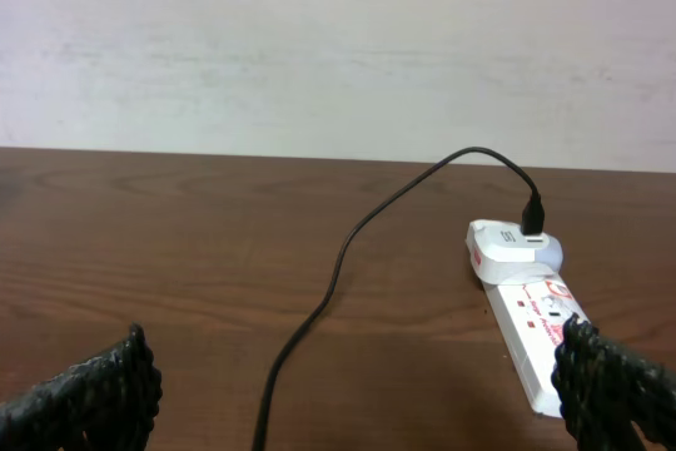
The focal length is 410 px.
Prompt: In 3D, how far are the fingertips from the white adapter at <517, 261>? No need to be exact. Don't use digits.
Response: two hundred sixty-eight millimetres

